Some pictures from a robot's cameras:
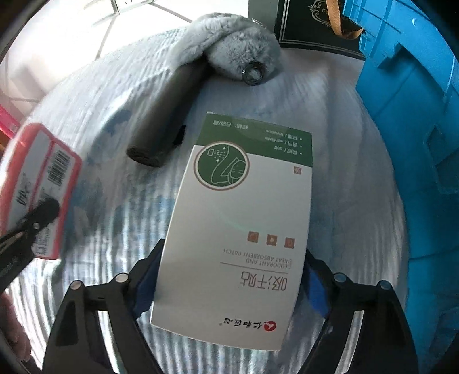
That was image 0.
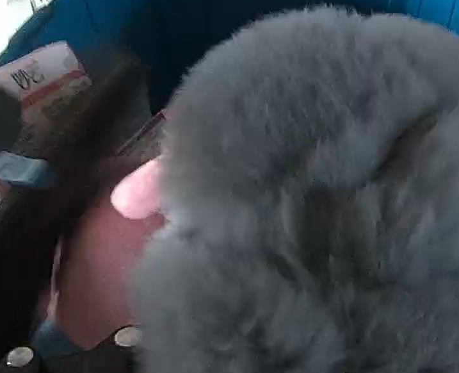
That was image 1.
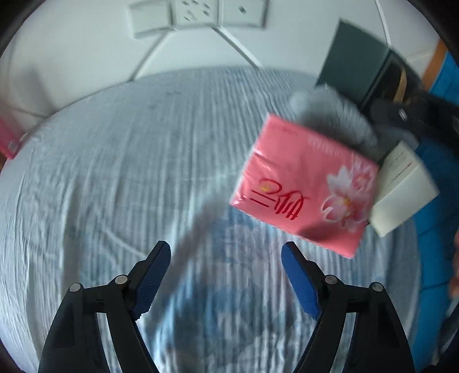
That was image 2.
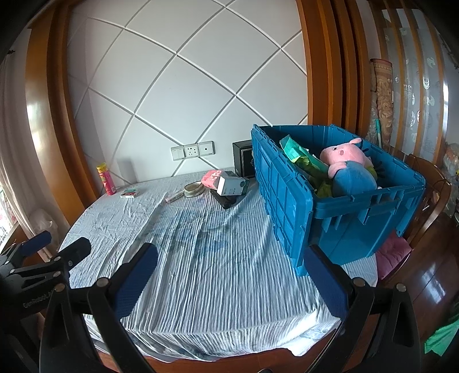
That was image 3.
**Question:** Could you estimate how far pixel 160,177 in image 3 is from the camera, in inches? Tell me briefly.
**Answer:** Depth: 40.2 inches.

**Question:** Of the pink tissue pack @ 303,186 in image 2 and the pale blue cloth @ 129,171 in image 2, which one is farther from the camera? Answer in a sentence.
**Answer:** The pale blue cloth sits farther back.

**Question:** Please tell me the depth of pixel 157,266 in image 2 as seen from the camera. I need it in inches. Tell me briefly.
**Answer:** Estimated at 3.6 inches.

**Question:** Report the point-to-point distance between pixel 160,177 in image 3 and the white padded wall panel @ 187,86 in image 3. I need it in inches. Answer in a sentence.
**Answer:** It comes to 22.1 inches.

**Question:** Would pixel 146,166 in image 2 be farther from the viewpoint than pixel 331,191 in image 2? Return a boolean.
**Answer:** true

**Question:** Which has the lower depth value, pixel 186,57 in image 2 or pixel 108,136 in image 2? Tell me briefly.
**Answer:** pixel 108,136 in image 2

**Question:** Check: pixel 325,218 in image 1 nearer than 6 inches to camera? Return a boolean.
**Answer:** true

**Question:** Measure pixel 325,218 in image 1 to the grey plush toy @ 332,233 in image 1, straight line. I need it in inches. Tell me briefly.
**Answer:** Roughly 0.1 inches.

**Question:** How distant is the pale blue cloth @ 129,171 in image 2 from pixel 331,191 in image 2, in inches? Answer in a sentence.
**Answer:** I'd say 7.8 inches.

